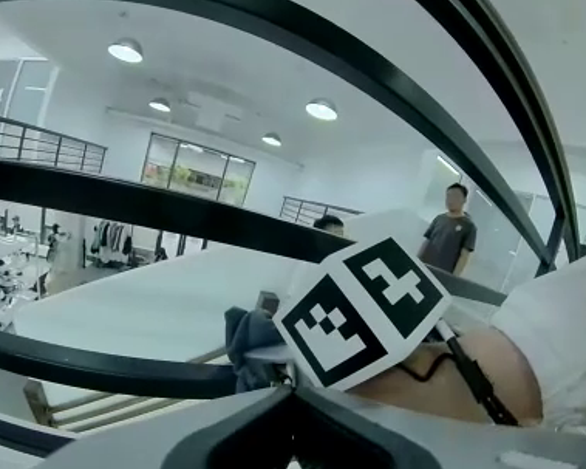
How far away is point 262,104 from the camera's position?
5866mm

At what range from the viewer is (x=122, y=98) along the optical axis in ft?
17.998

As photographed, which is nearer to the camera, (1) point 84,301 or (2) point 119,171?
(1) point 84,301

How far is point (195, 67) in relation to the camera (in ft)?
15.627

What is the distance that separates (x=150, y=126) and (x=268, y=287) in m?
7.193

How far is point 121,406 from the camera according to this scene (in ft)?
5.013

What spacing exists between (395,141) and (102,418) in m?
5.680

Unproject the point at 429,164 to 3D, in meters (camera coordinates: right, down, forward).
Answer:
(2.122, -1.154, 3.419)

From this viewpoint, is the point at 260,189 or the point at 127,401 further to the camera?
the point at 260,189

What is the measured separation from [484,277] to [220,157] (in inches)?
305.69

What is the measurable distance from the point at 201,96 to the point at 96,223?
16.282ft

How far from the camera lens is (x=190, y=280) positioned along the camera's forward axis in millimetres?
1654

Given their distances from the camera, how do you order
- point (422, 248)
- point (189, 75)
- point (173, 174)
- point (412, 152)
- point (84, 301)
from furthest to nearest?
point (173, 174) → point (189, 75) → point (412, 152) → point (422, 248) → point (84, 301)

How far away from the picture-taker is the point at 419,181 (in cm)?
343.5

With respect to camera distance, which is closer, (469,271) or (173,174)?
(469,271)

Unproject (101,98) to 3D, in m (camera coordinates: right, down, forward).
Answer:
(-4.913, -3.774, 4.848)

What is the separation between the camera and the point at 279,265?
1.877 meters

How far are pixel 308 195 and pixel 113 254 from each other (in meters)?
6.269

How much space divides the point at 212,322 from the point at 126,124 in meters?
7.333

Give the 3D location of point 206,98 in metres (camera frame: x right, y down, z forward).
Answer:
(-2.004, -3.273, 5.138)

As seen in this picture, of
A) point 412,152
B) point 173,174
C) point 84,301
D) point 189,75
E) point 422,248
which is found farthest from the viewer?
point 173,174

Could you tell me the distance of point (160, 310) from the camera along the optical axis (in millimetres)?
1597

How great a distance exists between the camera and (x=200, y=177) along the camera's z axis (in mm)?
7395
